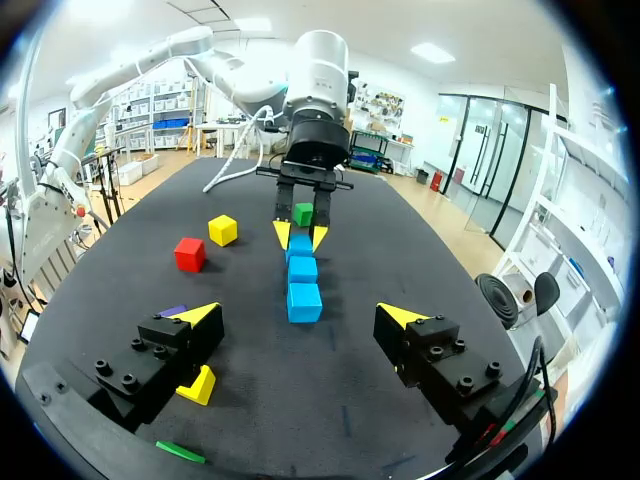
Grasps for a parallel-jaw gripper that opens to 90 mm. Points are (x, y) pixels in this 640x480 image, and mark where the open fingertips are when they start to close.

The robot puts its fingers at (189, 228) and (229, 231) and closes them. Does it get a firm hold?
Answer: No

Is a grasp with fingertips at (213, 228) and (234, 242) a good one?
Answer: Yes

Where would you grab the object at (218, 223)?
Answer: [[203, 231], [244, 236]]

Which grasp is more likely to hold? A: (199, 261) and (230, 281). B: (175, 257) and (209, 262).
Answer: B

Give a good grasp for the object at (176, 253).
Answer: [[183, 277], [205, 246]]

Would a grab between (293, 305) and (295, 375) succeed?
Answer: No

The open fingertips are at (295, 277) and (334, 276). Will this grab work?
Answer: No

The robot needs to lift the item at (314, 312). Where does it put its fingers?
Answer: [[278, 307], [325, 307]]

